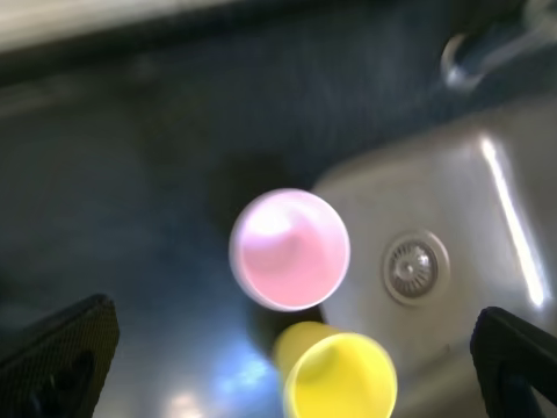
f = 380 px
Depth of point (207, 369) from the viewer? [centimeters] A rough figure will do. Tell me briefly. Estimated at 29 centimetres.
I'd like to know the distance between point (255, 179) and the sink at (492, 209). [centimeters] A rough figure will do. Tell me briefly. About 25 centimetres, straight-line.
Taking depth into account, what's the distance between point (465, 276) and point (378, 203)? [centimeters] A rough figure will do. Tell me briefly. It comes to 12 centimetres.
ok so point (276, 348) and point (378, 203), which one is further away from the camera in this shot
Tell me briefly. It would be point (378, 203).
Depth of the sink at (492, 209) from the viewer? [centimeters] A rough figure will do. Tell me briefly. About 38 centimetres.
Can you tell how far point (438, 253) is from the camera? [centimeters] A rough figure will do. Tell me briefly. The depth is 36 centimetres.
